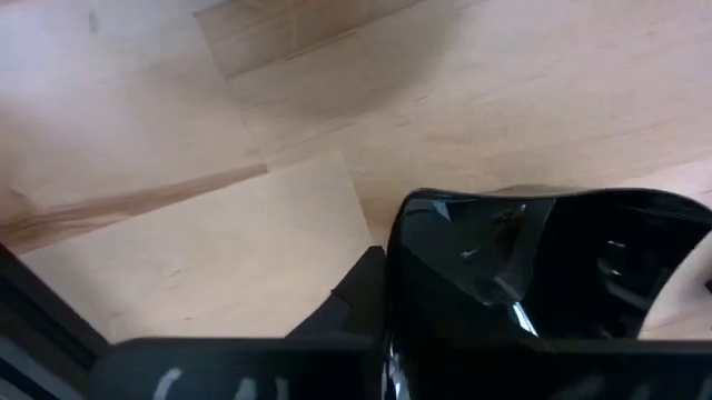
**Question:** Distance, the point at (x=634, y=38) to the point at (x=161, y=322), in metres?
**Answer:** 0.172

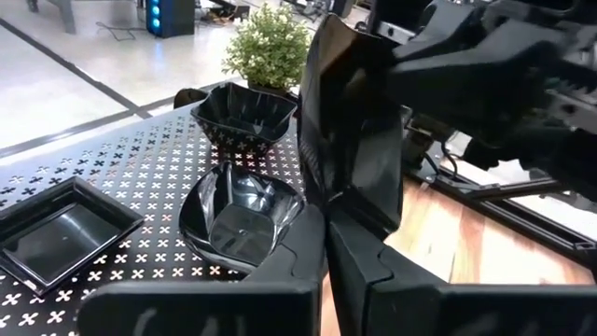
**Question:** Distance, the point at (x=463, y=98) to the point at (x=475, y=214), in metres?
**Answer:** 0.521

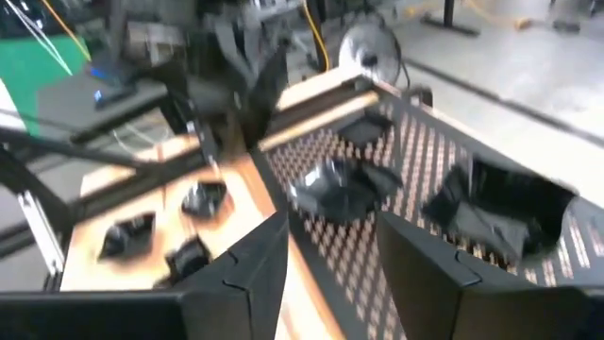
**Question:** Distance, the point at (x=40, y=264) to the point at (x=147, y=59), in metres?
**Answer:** 0.533

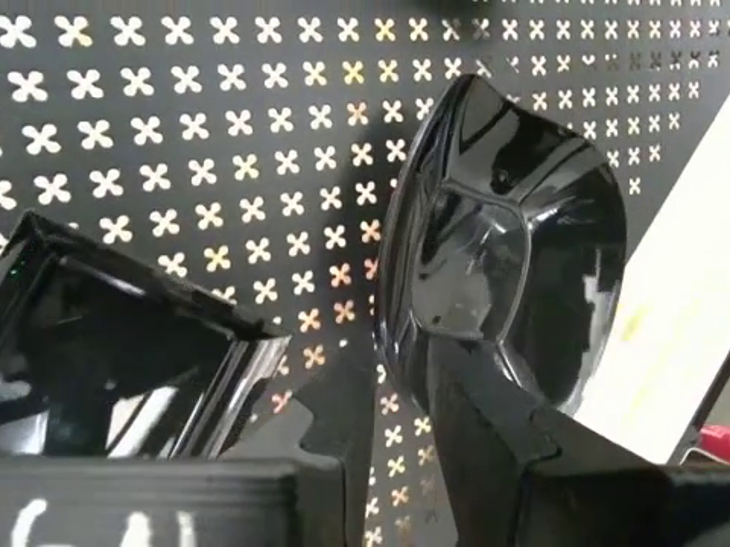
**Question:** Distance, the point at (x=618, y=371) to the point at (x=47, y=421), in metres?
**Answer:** 0.437

